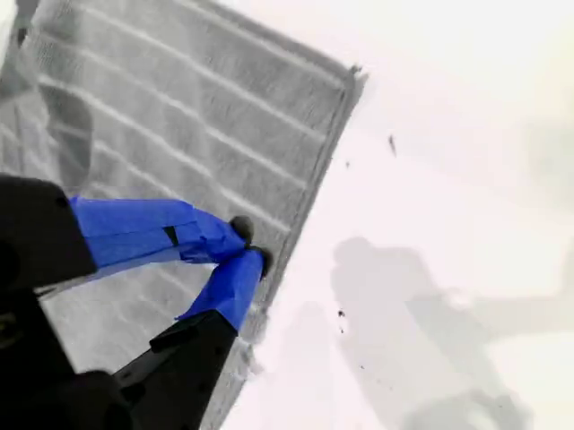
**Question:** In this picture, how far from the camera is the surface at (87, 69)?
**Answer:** The picture puts the surface at (87, 69) at a depth of 29.0cm.

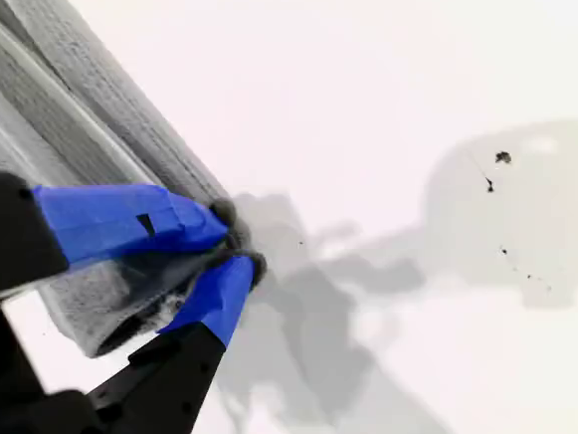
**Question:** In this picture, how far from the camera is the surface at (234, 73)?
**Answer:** The picture puts the surface at (234, 73) at a depth of 14.8cm.

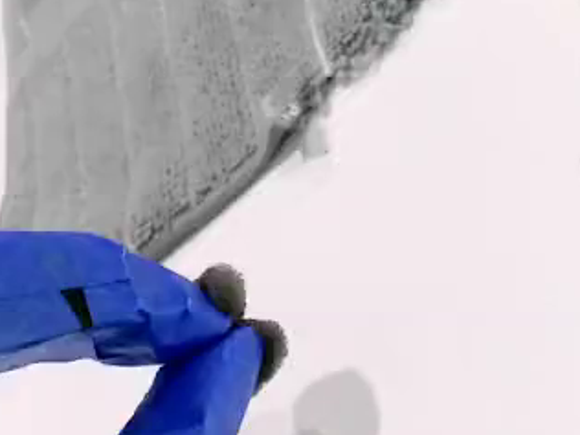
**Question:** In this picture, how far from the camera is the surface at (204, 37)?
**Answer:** The picture puts the surface at (204, 37) at a depth of 22.4cm.

